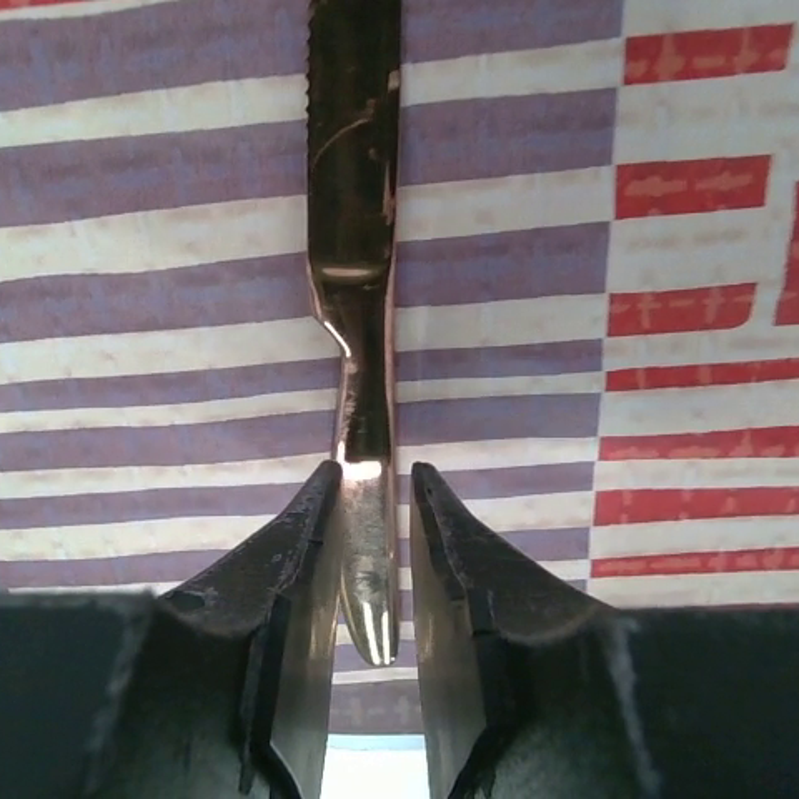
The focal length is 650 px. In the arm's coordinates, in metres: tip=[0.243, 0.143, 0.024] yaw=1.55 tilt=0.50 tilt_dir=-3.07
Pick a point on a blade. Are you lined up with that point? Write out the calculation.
Blade: pixel (353, 34)
Going straight down, the gripper lands at: (376, 461)
Error right in the image ≈ -0.005 m
Error up in the image ≈ 0.090 m
Image right, in the arm's axes = (cos(yaw), sin(yaw)) = (cos(1.55), sin(1.55)) = (0.021, 1.000)
Image up, in the arm's axes = (-sin(yaw), cos(yaw)) = (-1.000, 0.021)
Move = error right * image right + error up * image up = -0.005 * (0.021, 1.000) + 0.090 * (-1.000, 0.021) = (-0.090, -0.003) m
Target = tip + move = (0.243, 0.143) + (-0.090, -0.003) = (0.153, 0.140) m
Distance to move = sqrt((-0.090)^2 + (-0.003)^2) = 0.090 m
Lined up (within 0.02 m)? 0.090 >= 0.02, so no
